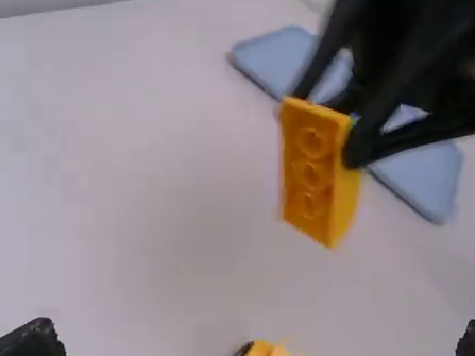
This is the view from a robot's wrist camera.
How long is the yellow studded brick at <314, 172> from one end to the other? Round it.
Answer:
6 cm.
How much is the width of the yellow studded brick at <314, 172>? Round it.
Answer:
3 cm.
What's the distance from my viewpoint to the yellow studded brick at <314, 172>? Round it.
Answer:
18 cm.
